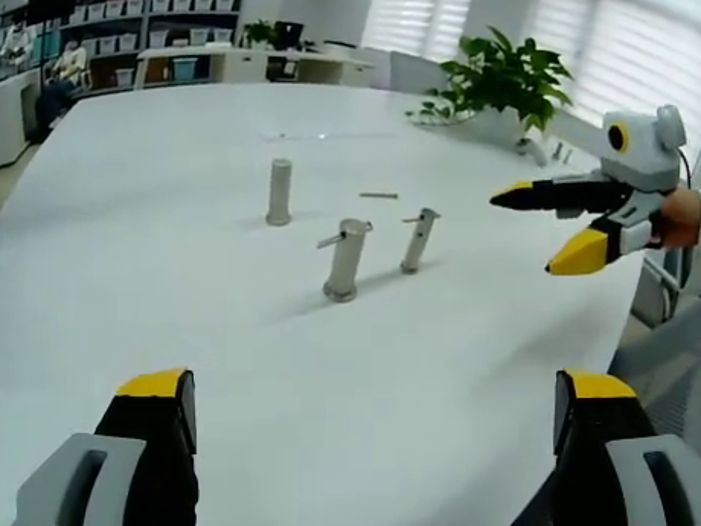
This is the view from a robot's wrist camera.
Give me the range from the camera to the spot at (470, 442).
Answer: Around 17.5 cm.
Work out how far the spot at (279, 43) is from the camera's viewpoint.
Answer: Around 293.7 cm.
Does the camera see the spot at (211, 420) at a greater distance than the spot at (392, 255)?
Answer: No.
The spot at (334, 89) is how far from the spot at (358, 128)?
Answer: Around 52.7 cm.
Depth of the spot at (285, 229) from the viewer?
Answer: Around 32.1 cm.
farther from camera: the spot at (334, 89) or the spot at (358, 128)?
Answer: The spot at (334, 89).
